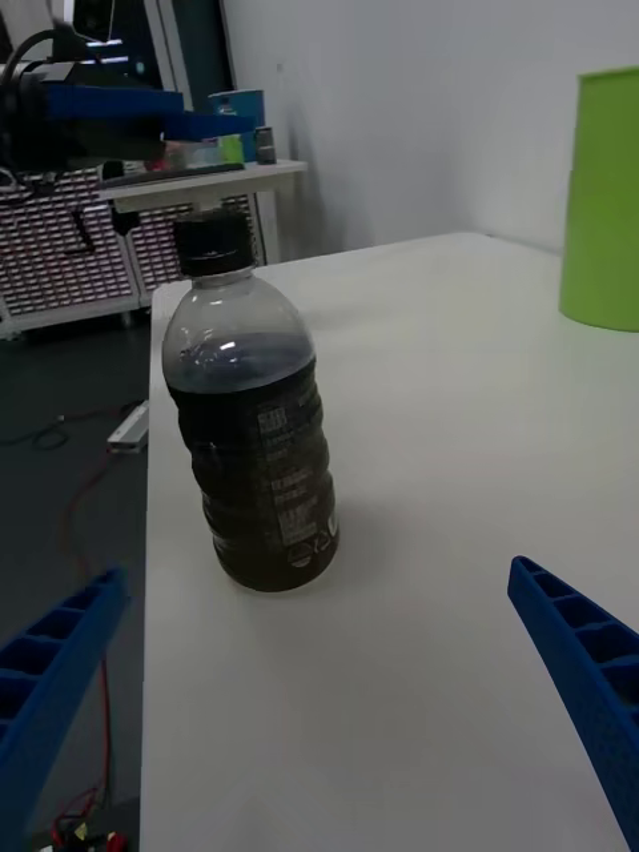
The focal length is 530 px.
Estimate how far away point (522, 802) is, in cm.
17.7
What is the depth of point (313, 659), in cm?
23.5
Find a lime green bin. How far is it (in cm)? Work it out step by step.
Pixel: (605, 200)
Edge pixels: (599, 72), (599, 326)
Span in pixels = 326 - 72 = 254 px
True span: about 22.5 cm
Depth = focal length * true span / span in pixels = 530 * 22.5 / 254 = 46.9 cm
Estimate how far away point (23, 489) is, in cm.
197.9
